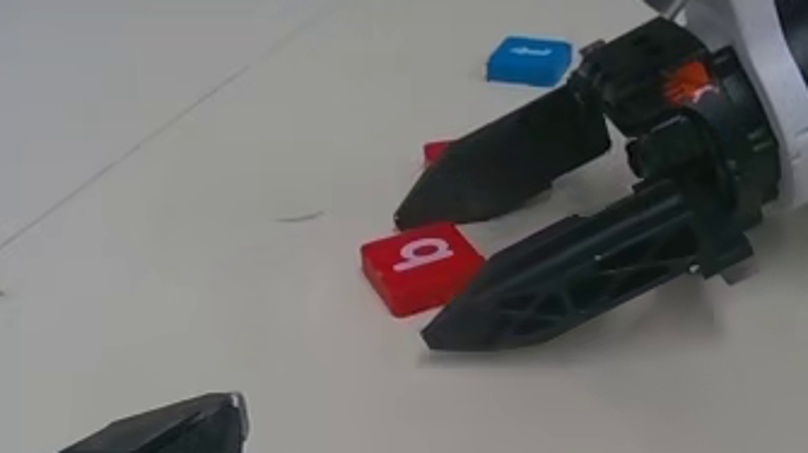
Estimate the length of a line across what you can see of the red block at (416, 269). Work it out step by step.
Physical size ≈ 3.3 cm
Opposite edges: (373, 284), (474, 251)
Size in the image = √((474 - 373)² + (284 - 251)²) = 106 px
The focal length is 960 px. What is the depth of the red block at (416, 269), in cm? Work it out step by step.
Depth = focal length · physical size / size in the image = 960 · 3.3 / 106 = 29.9 cm
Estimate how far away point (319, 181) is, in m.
0.362
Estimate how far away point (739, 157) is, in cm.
24.7
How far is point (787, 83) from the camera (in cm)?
24.2
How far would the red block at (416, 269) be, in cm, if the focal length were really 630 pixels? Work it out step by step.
Depth = focal length · physical size / size in the image = 630 · 3.3 / 106 = 19.6 cm
